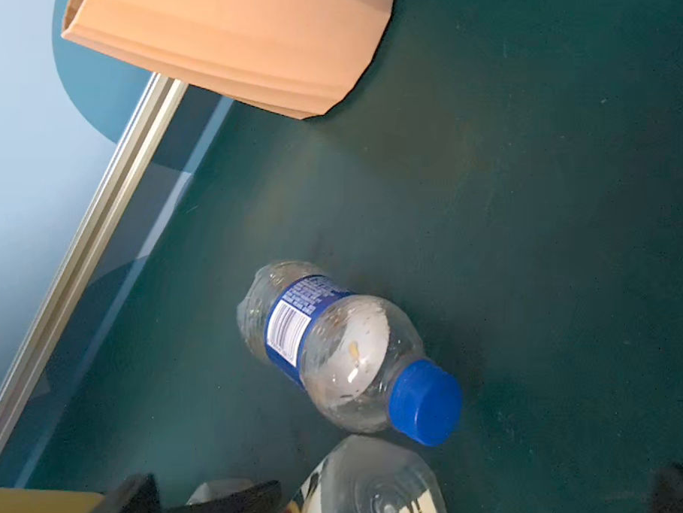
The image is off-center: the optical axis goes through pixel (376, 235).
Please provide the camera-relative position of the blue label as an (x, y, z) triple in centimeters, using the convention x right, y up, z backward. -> [-4.5, -4.6, -27.2]
